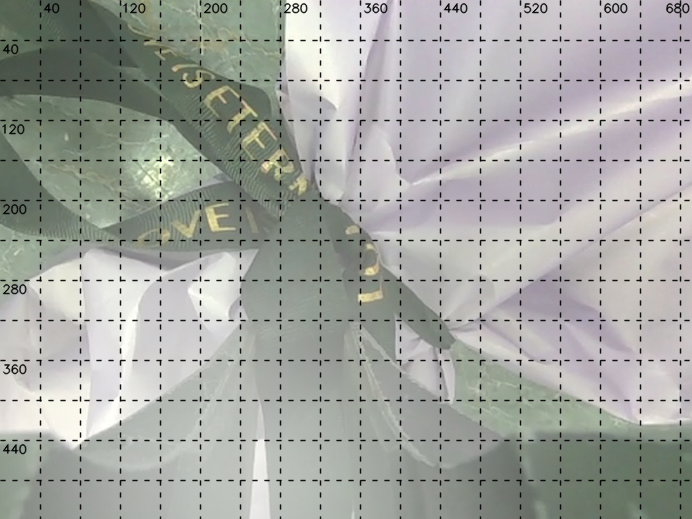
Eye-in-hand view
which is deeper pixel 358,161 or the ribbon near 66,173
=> the ribbon near 66,173
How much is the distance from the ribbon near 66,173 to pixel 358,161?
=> approx. 11.1 cm
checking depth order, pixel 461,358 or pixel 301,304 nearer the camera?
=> pixel 301,304
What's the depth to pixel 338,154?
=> approx. 15.4 cm
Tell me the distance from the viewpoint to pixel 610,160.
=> approx. 15.6 cm
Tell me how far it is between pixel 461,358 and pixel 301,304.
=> approx. 9.0 cm
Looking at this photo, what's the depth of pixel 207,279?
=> approx. 14.3 cm
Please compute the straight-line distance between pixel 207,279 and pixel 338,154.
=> approx. 4.9 cm
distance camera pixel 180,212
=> approx. 15.1 cm
